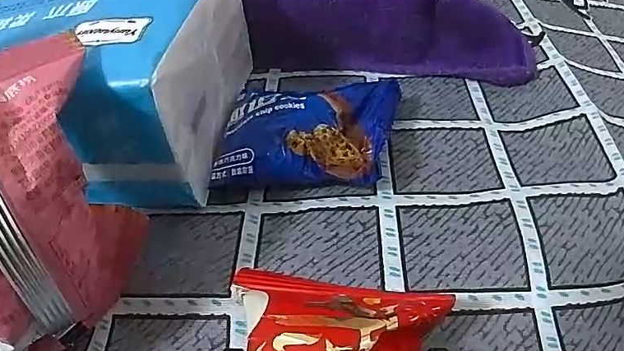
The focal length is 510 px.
Measured along its longest side, the blue cookie packet is about 5.5 centimetres.
As the crow flies, the blue cookie packet located at (323, 136) to the purple towel located at (409, 22) is 7.0 centimetres.
